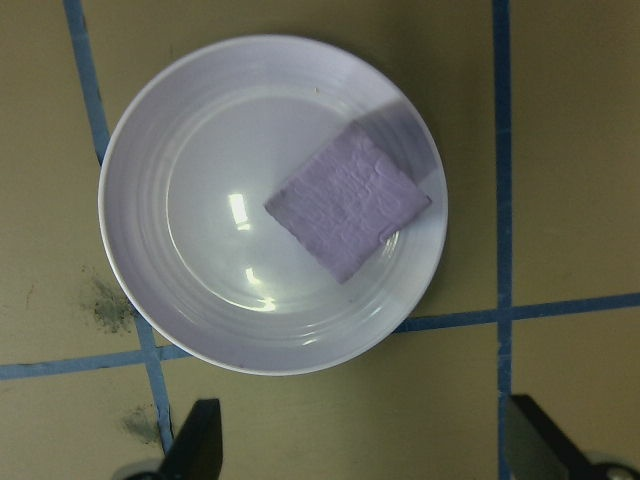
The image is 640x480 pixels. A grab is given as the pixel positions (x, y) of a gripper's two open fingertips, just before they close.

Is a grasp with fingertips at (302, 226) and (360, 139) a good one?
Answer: No

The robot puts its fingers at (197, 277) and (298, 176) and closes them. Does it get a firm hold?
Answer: No

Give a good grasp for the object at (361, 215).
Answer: [[289, 246], [400, 140]]

